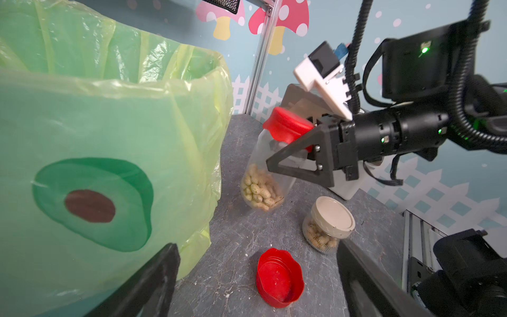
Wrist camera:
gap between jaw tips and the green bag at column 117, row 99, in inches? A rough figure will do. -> 4 inches
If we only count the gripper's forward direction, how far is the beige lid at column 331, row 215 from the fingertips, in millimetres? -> 190 millimetres
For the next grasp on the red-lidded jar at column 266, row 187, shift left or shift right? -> Right
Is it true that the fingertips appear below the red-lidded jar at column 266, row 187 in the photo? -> Yes
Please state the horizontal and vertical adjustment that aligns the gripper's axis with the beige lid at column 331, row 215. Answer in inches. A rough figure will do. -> 6 inches right, then 6 inches down
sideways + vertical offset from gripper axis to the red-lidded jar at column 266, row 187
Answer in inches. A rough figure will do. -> 1 inch right, then 3 inches down
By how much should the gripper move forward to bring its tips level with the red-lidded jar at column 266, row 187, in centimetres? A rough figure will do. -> 15 centimetres
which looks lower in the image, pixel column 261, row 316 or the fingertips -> Pixel column 261, row 316
